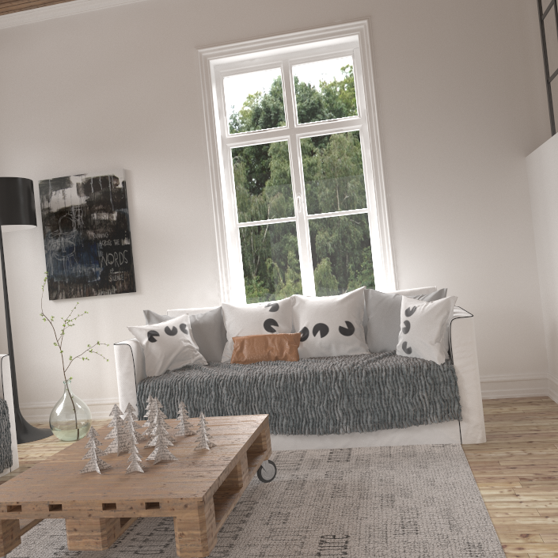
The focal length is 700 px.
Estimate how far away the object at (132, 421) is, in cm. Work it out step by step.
Edge pixels: (129, 402), (145, 441)
True size: about 17.5 cm
Apparent size = sqrt((145 - 129)^2 + (441 - 402)^2) = 42 px
Distance = focal length * true size / apparent size = 700 * 17.5 / 42 = 291.7 cm
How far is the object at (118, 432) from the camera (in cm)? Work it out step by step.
Edge pixels: (117, 404), (112, 453)
True size: about 19.1 cm
Apparent size = sqrt((117 - 112)^2 + (453 - 404)^2) = 49 px
Distance = focal length * true size / apparent size = 700 * 19.1 / 49 = 272.9 cm
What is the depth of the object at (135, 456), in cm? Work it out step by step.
Edge pixels: (133, 436), (134, 472)
True size: about 12.6 cm
Apparent size = sqrt((134 - 133)^2 + (472 - 436)^2) = 36 px
Distance = focal length * true size / apparent size = 700 * 12.6 / 36 = 245.0 cm
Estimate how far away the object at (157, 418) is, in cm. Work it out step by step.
Edge pixels: (148, 396), (152, 445)
True size: about 19.8 cm
Apparent size = sqrt((152 - 148)^2 + (445 - 396)^2) = 49 px
Distance = focal length * true size / apparent size = 700 * 19.8 / 49 = 282.9 cm
